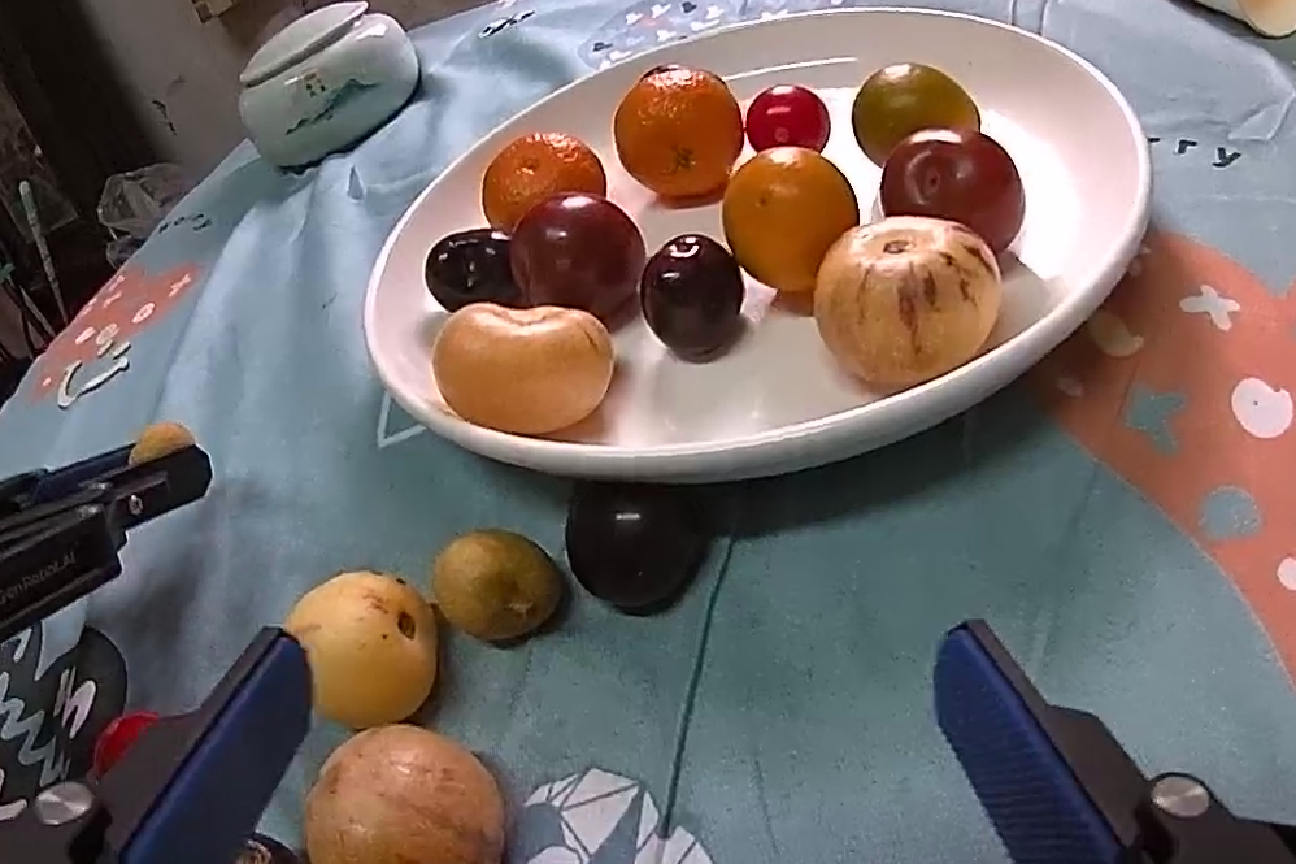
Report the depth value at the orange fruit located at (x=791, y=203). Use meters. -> ~0.198 meters
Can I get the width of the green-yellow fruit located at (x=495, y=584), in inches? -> ~1.1 inches
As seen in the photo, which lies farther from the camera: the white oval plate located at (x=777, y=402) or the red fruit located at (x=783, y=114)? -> The red fruit
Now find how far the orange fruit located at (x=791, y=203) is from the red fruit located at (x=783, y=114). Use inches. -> ~3.2 inches
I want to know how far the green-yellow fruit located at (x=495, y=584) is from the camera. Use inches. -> ~6.8 inches
